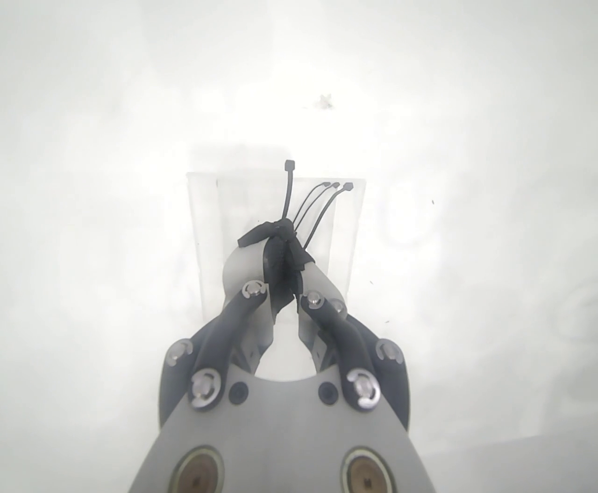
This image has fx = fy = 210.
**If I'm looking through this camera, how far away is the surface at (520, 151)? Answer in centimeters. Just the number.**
14.9

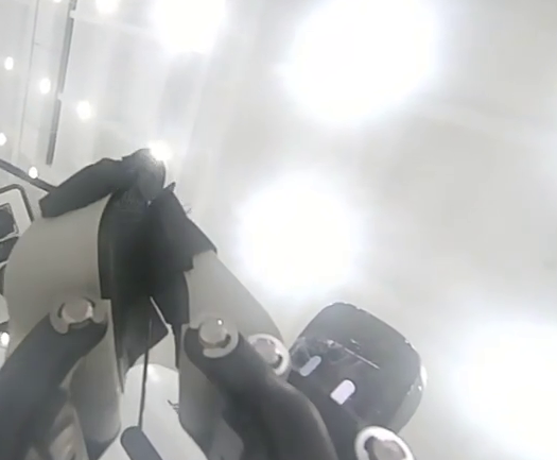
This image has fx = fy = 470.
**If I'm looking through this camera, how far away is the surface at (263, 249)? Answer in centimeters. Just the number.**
333.4

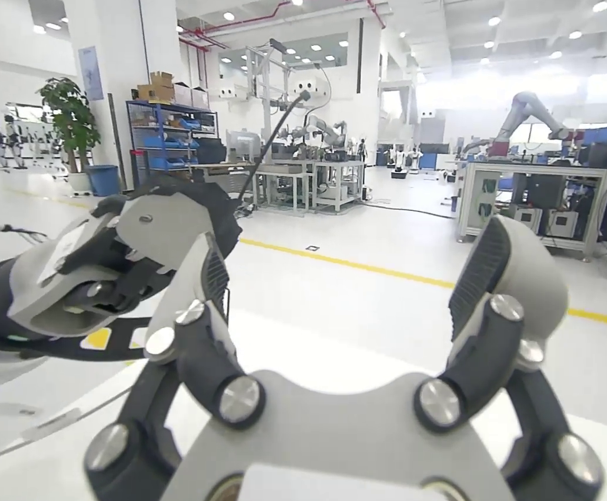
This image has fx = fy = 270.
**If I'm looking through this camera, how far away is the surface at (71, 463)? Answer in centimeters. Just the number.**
36.4

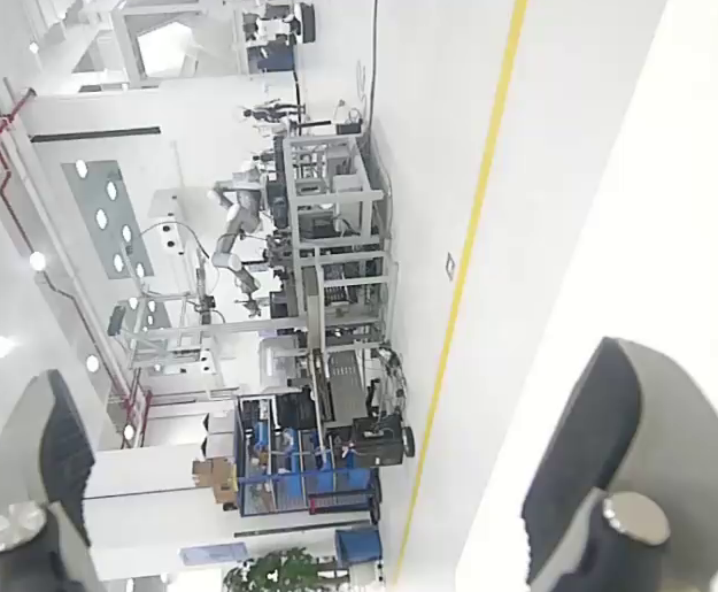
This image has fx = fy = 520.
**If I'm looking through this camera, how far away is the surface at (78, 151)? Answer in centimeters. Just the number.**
616.1

